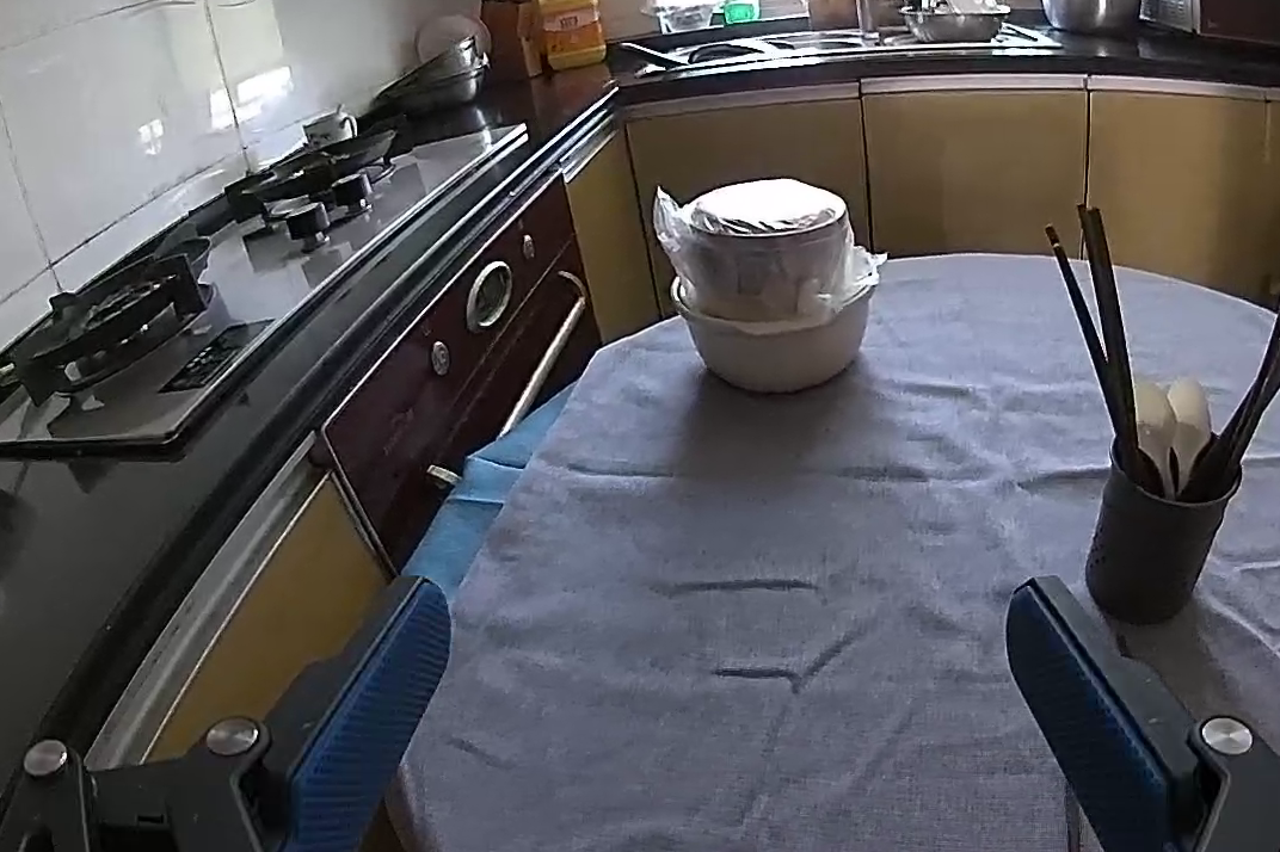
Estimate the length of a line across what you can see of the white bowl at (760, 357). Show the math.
Actual size ≈ 14.8 cm
Edge pixels: (692, 334), (861, 342)
Apparent size = √((861 − 692)² + (342 − 334)²) = 169 px
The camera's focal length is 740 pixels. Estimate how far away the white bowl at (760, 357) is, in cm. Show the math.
Distance from the camera = focal length × actual size ÷ apparent size = 740 × 14.8 ÷ 169 = 64.8 cm
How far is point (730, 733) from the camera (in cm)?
37.3
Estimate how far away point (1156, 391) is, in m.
0.373
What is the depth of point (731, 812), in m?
0.330
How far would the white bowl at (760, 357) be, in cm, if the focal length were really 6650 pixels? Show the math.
Distance from the camera = focal length × actual size ÷ apparent size = 6650 × 14.8 ÷ 169 = 582.4 cm
